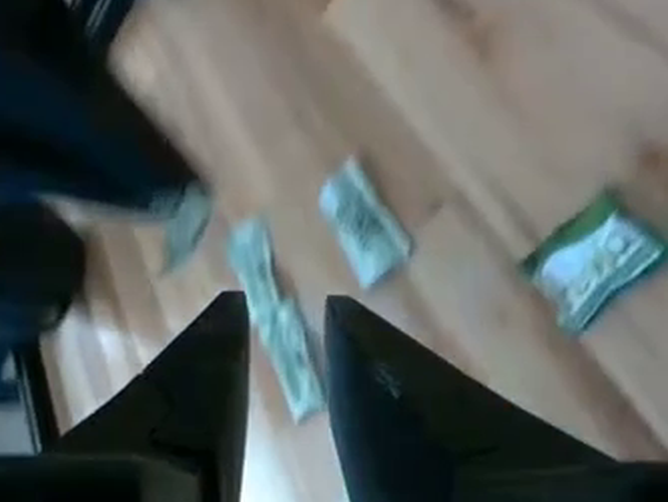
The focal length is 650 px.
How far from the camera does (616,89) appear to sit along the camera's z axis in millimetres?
262

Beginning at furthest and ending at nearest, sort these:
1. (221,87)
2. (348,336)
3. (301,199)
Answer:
(221,87) → (301,199) → (348,336)

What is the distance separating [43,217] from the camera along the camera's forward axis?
50.6 centimetres

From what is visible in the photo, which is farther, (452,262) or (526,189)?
(452,262)

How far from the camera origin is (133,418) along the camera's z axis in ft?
0.211

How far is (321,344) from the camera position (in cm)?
34.8

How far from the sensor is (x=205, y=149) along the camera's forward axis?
44.0cm

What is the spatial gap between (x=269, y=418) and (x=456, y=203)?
6.34 inches

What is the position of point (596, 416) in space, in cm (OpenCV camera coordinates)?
(9.4, 6.0, 25.6)

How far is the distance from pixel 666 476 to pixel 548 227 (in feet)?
0.793

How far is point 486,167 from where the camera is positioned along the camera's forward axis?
295 mm

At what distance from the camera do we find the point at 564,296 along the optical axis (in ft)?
0.868

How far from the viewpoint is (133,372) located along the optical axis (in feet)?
1.547

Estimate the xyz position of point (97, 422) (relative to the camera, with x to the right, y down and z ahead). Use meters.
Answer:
(-0.024, 0.017, 0.063)

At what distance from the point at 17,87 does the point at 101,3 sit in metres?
0.458

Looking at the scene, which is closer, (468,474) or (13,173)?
(468,474)

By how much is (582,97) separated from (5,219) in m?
0.416

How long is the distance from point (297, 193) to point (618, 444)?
200 millimetres

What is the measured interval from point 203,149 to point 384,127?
0.514 feet

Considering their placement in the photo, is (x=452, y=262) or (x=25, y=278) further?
(x=25, y=278)

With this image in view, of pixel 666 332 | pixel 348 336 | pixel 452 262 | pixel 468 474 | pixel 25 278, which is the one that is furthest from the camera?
pixel 25 278

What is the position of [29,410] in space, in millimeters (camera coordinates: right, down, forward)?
(-270, 142, 549)

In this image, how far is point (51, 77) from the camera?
0.143 meters
